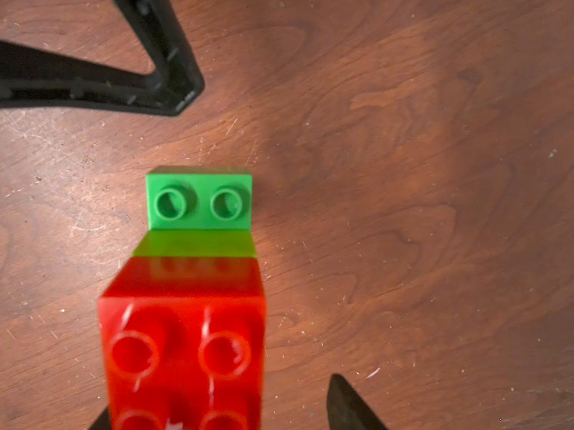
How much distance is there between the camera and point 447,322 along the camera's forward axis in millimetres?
240

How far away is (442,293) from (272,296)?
122 millimetres

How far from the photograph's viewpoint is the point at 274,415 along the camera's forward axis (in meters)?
0.23

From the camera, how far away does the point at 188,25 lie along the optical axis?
0.15m

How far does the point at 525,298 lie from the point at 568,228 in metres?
0.05

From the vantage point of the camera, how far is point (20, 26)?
0.14 metres

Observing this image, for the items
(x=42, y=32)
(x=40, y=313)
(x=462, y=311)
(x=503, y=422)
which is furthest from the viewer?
(x=503, y=422)

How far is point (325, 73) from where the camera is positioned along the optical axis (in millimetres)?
176

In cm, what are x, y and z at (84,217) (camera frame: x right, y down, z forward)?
(-12.5, 0.1, 16.7)

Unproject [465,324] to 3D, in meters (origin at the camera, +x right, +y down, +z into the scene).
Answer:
(0.129, 0.076, 0.244)

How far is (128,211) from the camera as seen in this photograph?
0.564ft

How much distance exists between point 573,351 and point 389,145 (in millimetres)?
223

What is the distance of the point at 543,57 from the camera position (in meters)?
0.20

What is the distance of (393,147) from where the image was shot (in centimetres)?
19.7

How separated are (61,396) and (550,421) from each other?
1.305 ft

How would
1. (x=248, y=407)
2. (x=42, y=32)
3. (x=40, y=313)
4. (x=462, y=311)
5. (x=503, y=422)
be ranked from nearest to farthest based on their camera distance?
(x=248, y=407)
(x=42, y=32)
(x=40, y=313)
(x=462, y=311)
(x=503, y=422)

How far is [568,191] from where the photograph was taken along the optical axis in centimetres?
23.0

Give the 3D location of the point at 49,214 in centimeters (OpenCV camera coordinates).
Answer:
(-14.5, -0.1, 16.2)

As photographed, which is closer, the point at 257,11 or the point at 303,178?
the point at 257,11

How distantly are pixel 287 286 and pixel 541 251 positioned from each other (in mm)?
178

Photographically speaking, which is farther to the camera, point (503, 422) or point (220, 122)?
point (503, 422)

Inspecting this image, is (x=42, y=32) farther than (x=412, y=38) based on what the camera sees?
No

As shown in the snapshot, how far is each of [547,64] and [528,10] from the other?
0.103 ft
